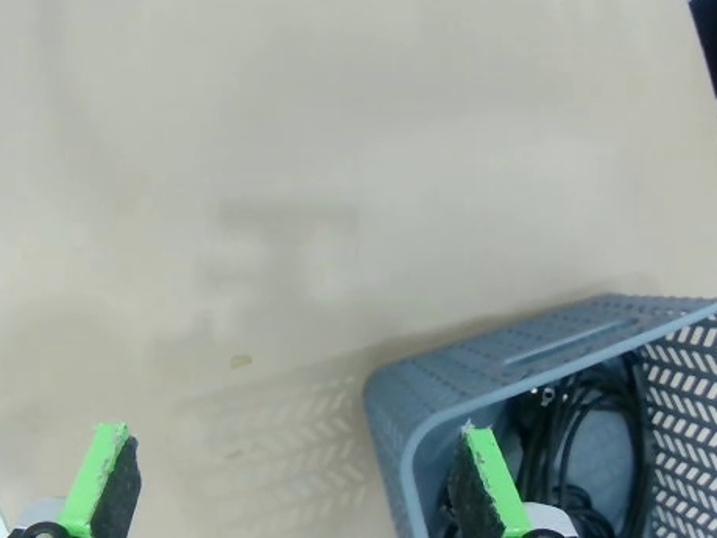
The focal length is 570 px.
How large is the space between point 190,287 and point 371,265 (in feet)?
0.356

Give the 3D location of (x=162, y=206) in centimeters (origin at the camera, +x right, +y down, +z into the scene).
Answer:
(-11.4, -3.7, 31.7)

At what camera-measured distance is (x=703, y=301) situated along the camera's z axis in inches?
10.30

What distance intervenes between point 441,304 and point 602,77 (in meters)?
0.203

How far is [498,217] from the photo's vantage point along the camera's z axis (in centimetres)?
35.4

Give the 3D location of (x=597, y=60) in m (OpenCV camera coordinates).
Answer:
(0.173, -0.151, 0.365)

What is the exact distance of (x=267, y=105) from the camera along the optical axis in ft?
1.069

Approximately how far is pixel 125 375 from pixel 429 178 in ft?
0.724

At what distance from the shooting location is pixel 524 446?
1.116 ft

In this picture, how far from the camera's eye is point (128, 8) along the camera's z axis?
0.308 metres

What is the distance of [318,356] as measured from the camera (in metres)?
0.337

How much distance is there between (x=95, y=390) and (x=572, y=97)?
14.42 inches

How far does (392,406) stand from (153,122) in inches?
8.32

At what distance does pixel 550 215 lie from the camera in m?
0.361

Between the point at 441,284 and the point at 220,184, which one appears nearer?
the point at 220,184

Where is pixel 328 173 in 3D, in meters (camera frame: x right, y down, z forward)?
(-0.018, -0.057, 0.334)

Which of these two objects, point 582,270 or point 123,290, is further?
point 582,270

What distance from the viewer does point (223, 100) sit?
1.053ft

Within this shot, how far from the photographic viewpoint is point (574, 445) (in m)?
0.368

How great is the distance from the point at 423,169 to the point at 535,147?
0.081m

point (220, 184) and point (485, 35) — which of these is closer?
point (220, 184)
